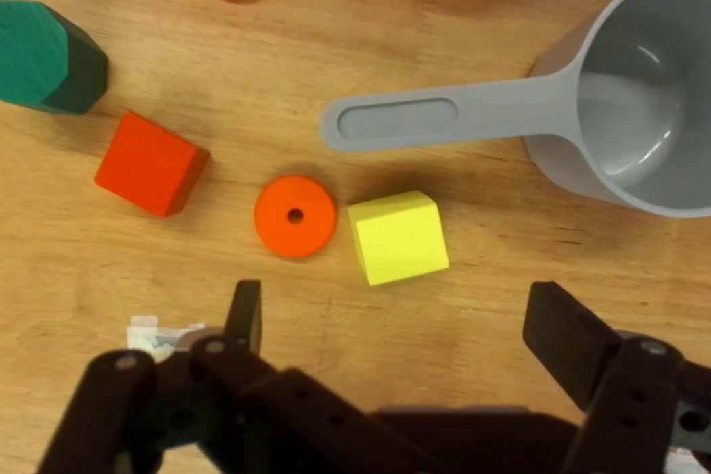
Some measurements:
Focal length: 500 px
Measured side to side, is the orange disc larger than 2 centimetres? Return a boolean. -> true
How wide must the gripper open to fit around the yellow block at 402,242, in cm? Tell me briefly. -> About 3.6 centimetres across.
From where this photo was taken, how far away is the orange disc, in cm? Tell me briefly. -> Maybe 22.0 centimetres.
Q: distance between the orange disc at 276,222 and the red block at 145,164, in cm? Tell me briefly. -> Somewhere around 6.0 centimetres.
